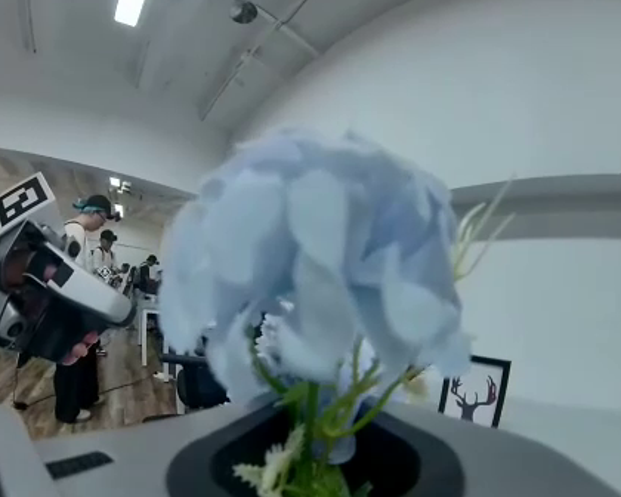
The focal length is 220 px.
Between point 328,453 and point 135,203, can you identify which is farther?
point 135,203

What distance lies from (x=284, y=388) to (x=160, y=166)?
2829mm

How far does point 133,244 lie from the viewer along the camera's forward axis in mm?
3787

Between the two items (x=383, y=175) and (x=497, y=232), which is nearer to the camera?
(x=383, y=175)

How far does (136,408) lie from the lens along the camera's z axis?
4.674 feet

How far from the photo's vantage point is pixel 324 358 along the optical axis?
0.069m

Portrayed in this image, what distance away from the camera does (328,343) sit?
7.0 centimetres

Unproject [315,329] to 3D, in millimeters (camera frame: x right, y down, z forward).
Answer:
(2, 27, 71)

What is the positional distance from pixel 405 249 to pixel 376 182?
27 millimetres

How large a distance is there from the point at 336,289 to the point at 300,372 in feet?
0.102

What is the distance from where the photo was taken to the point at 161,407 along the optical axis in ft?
4.976

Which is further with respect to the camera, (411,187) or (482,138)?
(482,138)

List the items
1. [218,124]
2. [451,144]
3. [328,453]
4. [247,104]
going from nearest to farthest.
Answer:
1. [328,453]
2. [451,144]
3. [247,104]
4. [218,124]

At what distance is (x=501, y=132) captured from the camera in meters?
0.599

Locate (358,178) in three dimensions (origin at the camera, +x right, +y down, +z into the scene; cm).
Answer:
(1.7, -2.6, 8.0)

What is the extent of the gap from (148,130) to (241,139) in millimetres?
1045

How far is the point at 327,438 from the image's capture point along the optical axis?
6.9cm

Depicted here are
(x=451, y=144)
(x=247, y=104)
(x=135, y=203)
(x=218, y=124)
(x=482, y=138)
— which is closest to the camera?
(x=482, y=138)

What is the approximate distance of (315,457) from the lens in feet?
0.220

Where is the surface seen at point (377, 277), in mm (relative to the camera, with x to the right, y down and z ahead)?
(23, 10, 74)

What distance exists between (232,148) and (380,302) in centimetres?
293.1

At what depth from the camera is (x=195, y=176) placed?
247.0cm

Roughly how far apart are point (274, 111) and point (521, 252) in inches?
83.21
